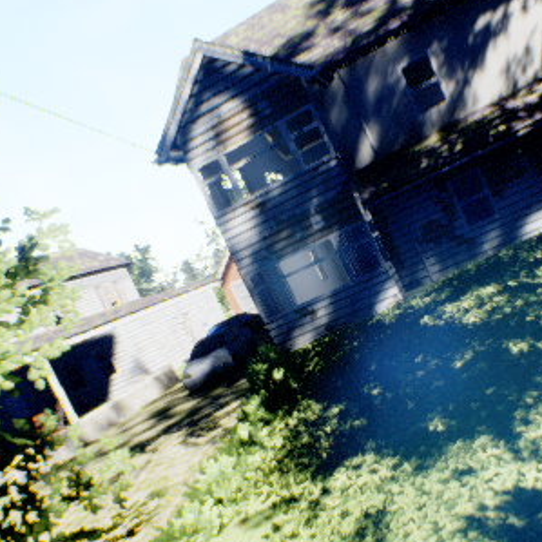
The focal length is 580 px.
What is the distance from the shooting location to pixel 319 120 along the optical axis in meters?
16.5

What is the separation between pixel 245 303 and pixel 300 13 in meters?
22.2

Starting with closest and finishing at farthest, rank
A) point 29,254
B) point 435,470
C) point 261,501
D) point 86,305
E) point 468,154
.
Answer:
point 29,254 → point 435,470 → point 261,501 → point 468,154 → point 86,305

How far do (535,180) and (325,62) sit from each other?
22.7 ft

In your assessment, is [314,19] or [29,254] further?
[314,19]

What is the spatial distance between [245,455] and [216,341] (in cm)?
1165

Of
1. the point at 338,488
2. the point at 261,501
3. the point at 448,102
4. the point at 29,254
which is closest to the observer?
the point at 29,254

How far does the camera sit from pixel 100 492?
279cm

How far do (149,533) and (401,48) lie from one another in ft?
45.3

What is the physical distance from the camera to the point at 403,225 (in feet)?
56.2

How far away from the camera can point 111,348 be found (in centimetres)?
2918

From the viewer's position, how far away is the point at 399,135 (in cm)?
1680

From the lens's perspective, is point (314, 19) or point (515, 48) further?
point (314, 19)

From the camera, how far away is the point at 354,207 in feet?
53.8

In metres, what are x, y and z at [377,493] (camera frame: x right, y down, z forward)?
(1.43, 2.94, 7.34)

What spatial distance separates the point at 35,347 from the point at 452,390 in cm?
2010

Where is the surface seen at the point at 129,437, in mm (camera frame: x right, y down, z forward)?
(-4305, 5284, 18648)

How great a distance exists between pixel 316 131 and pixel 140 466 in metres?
18.0

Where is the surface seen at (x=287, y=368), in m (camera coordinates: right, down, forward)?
(0.48, 2.49, 14.52)

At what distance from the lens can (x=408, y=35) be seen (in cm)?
1633

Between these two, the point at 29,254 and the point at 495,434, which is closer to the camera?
the point at 29,254

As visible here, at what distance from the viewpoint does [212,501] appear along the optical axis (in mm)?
8985

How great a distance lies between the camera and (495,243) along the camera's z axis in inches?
641
